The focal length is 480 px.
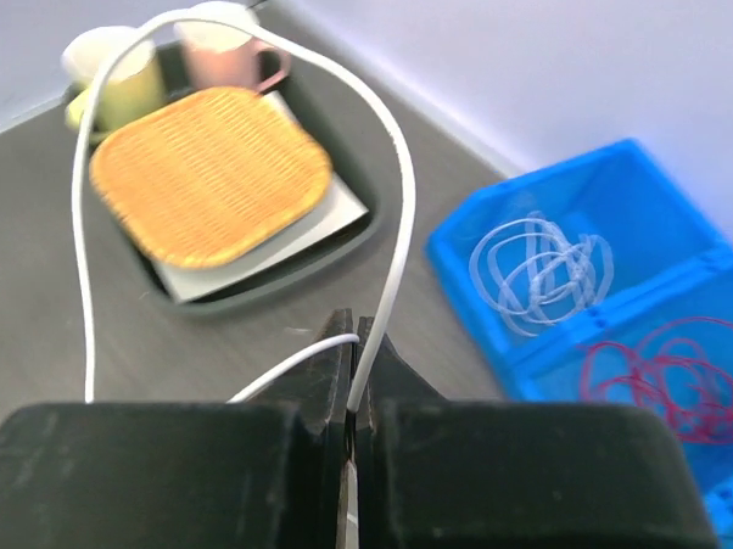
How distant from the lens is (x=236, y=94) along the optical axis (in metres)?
0.520

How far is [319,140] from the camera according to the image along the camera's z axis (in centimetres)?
54.1

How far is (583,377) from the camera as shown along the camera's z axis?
0.480 meters

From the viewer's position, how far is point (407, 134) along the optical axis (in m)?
0.621

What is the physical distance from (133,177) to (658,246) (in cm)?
53.9

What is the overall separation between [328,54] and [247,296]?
0.441 m

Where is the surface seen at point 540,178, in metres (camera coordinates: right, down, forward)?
(0.168, -0.093, 0.459)

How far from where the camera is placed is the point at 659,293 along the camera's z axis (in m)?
0.410

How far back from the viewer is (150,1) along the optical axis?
64.9 cm

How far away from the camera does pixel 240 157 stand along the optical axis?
0.496 metres

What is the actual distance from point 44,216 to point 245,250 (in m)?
0.258

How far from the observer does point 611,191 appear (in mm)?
528

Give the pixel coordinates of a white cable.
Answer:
[407,186]

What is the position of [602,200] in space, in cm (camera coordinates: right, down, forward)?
(27.0, -8.5, 54.4)

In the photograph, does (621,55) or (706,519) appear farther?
(621,55)

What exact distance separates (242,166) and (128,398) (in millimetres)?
250

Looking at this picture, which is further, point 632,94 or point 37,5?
point 37,5

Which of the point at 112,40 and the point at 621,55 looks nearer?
the point at 621,55
